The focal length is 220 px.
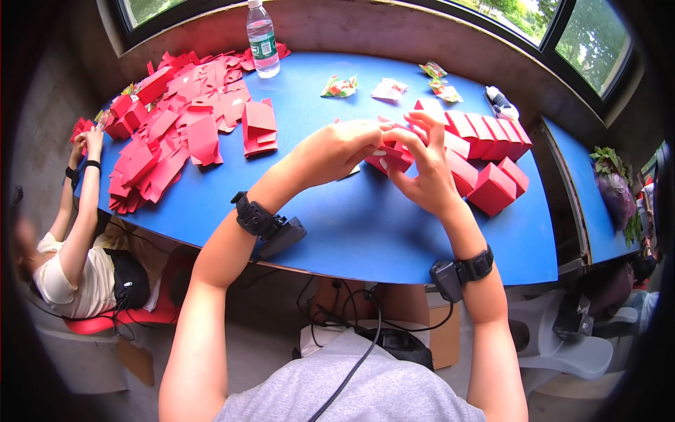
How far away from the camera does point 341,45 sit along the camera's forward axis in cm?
53.0

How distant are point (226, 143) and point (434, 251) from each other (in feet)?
1.423

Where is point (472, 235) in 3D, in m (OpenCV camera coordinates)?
(0.174, 0.046, 0.247)

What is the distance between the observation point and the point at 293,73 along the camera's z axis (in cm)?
48.9

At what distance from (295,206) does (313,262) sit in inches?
3.72

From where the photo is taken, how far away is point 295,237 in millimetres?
279

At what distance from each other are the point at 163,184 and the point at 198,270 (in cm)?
21.1

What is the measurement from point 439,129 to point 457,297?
235 millimetres

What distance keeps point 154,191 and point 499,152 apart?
2.247 feet

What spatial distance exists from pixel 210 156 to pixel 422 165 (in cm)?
35.4

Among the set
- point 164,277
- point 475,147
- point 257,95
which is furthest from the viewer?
point 164,277

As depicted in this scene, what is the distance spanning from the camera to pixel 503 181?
288 mm

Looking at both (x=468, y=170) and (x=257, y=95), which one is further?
(x=257, y=95)

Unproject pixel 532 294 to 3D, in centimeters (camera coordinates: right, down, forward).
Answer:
(134.0, 65.9, 95.1)

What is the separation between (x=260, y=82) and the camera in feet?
1.564

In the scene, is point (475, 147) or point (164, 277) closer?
point (475, 147)

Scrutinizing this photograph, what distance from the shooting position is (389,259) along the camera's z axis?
311mm

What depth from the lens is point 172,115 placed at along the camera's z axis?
38.2 centimetres

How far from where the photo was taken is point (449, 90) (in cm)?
45.9

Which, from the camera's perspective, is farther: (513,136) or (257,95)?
(257,95)

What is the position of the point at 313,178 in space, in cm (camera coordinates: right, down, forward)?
(-3.1, -2.5, 24.3)

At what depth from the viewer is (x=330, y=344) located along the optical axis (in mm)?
402

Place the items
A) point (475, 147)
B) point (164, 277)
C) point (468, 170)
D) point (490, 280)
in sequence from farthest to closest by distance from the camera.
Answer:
1. point (164, 277)
2. point (475, 147)
3. point (468, 170)
4. point (490, 280)
